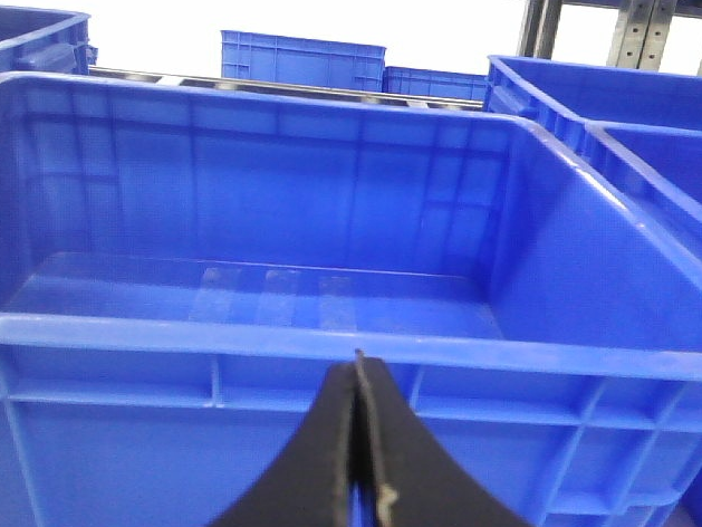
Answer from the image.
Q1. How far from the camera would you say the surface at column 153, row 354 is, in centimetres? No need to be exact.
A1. Approximately 18 cm.

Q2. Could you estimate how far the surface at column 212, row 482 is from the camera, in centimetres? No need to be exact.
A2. Approximately 22 cm.

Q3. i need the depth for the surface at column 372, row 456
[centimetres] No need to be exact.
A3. Approximately 8 cm.

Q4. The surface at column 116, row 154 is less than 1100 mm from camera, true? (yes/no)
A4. Yes.

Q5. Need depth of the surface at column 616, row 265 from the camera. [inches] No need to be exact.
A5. Approximately 12 in.

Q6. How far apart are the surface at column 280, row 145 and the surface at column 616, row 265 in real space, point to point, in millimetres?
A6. Approximately 275 mm.

